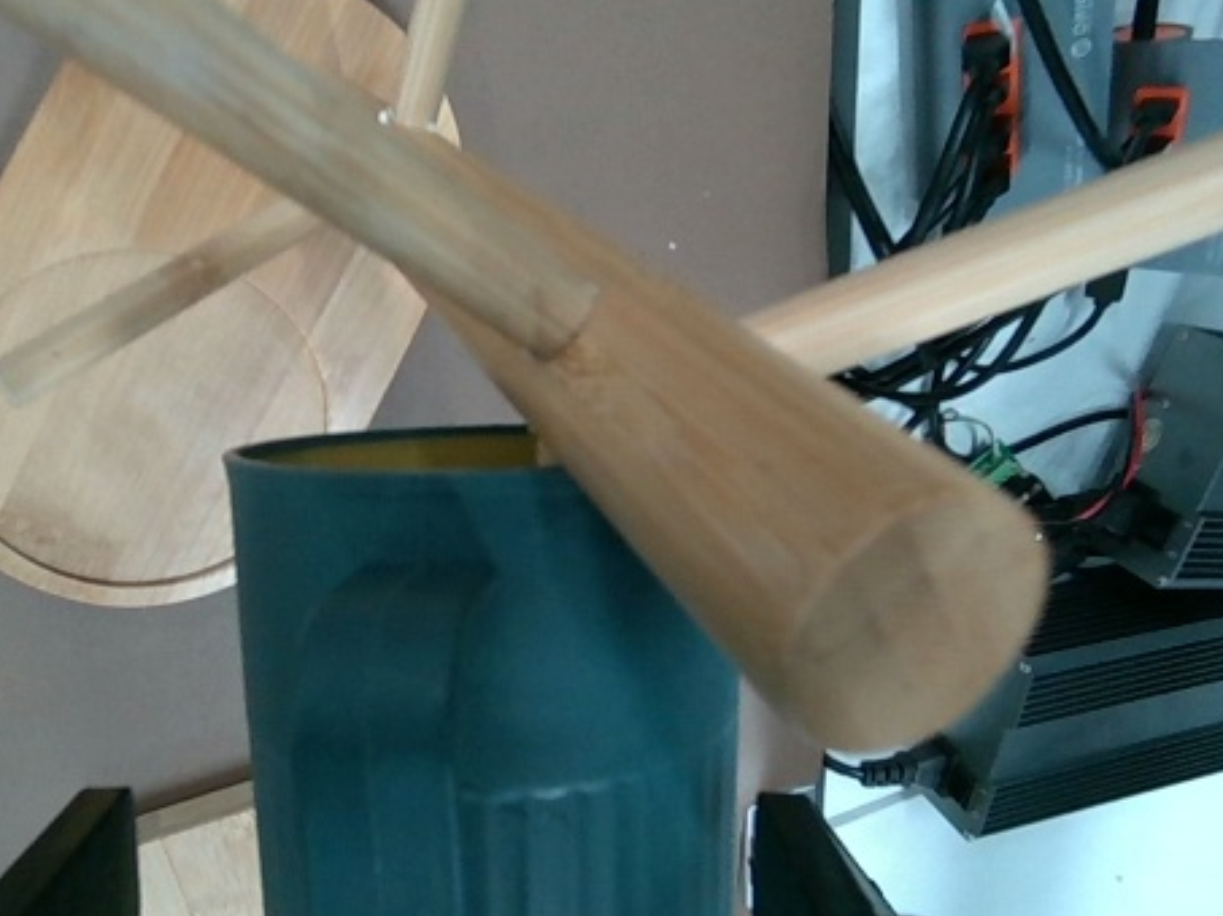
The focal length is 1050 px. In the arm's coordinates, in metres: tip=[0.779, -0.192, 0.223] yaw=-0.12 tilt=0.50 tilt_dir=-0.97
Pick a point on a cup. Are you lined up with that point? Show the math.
Cup: pixel (476, 798)
Where the gripper would land: (444, 853)
Offset right in the image ≈ -0.004 m
Offset up in the image ≈ 0.041 m
Image right, in the arm's axes = (cos(yaw), sin(yaw)) = (cos(-0.12), sin(-0.12)) = (0.993, -0.120)
Image up, in the arm's axes = (-sin(yaw), cos(yaw)) = (0.120, 0.993)
Move = offset right * image right + offset up * image up = -0.004 * (0.993, -0.120) + 0.041 * (0.120, 0.993) = (0.001, 0.041) m
Goal = tip + move = (0.779, -0.192) + (0.001, 0.041) = (0.780, -0.151) m
Length of the move = sqrt(0.001^2 + 0.041^2) = 0.041 m
Lined up (within 0.02 m)? 0.041 >= 0.02, so no
